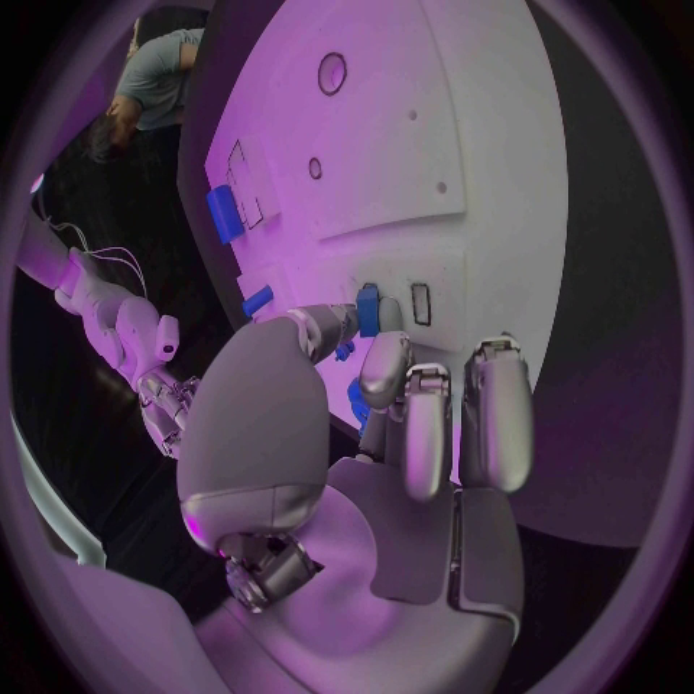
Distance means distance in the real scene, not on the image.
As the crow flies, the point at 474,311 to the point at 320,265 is 122 millimeters.
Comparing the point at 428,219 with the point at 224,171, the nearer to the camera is the point at 428,219.
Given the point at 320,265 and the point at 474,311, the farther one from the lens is the point at 320,265.
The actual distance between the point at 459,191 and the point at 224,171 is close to 253 millimeters.
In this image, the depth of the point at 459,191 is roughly 72 millimeters.
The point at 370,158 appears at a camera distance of 88 millimeters.
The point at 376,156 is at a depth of 86 millimeters.
